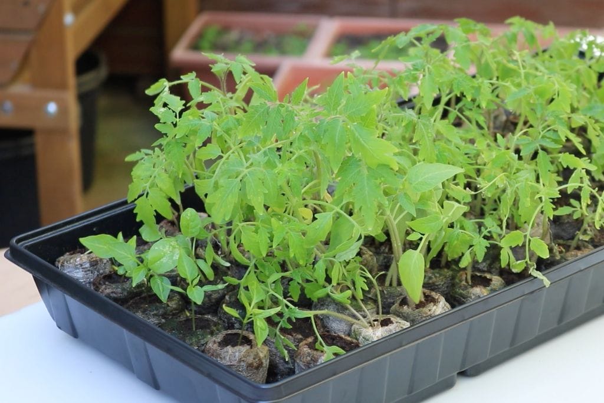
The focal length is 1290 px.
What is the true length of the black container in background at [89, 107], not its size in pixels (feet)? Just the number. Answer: 1.0
